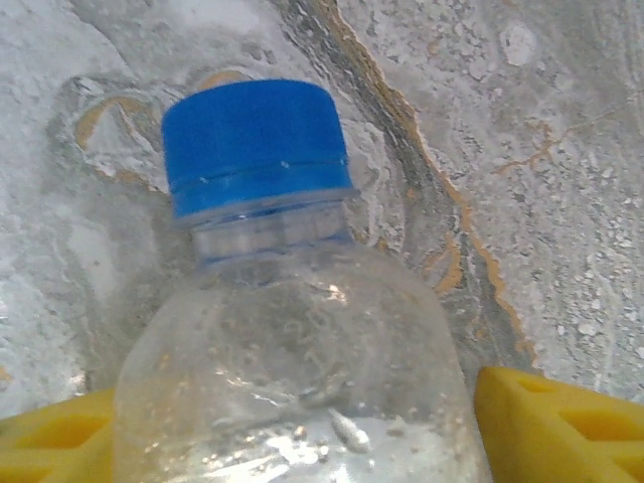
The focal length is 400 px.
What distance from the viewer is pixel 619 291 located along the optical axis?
4.56 inches

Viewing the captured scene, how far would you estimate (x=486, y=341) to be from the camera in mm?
108

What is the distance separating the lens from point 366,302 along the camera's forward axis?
7.1cm

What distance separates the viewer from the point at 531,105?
104 millimetres

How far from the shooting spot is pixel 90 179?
0.084m

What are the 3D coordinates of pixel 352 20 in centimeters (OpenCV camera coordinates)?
(0.6, -5.2, 9.2)

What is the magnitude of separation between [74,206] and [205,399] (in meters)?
0.052

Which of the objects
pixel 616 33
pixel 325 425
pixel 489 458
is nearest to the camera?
pixel 325 425

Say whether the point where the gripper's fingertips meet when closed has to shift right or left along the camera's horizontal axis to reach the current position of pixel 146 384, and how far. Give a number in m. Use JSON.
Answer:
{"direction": "left", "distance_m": 0.033}

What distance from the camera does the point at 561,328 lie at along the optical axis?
113 mm

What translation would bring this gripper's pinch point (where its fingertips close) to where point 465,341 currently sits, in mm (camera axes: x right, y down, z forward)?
(36, -8, 14)

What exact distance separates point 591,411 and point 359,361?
1.65 inches

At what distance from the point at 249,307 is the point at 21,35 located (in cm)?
7.2

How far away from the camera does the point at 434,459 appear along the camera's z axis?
0.066 metres

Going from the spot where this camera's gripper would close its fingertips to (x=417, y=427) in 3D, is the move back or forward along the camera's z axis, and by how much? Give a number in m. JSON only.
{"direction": "back", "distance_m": 0.026}

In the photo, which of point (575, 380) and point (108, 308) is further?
point (575, 380)

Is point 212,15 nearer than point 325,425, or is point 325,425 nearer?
point 325,425

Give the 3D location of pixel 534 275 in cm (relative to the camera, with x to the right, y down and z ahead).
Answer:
(5.8, 0.9, 10.9)

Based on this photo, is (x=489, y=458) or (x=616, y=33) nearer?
(x=489, y=458)

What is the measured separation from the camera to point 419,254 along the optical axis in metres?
0.101

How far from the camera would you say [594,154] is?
0.109m

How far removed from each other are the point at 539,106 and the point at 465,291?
5.3cm

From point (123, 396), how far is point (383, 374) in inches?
1.83

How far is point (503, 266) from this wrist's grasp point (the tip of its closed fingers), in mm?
56

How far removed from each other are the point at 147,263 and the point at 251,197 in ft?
0.118

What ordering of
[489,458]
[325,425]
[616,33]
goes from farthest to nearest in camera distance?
[616,33]
[489,458]
[325,425]

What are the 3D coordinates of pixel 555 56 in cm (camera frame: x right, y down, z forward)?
(6.1, -4.9, 10.4)
